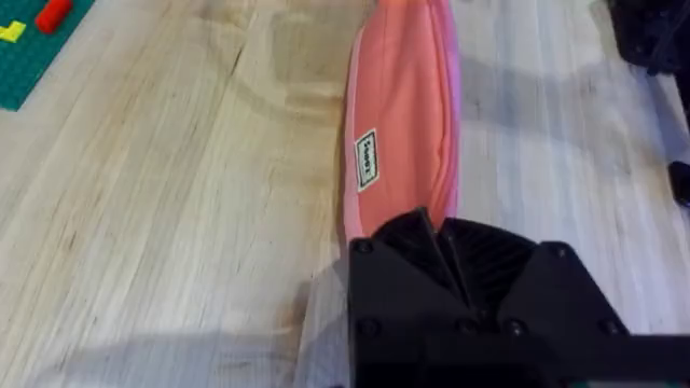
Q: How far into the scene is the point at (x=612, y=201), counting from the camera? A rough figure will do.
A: 34 centimeters
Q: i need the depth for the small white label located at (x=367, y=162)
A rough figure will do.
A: 23 centimeters
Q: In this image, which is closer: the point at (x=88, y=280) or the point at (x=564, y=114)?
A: the point at (x=88, y=280)
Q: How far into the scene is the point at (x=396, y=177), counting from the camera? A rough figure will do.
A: 22 centimeters
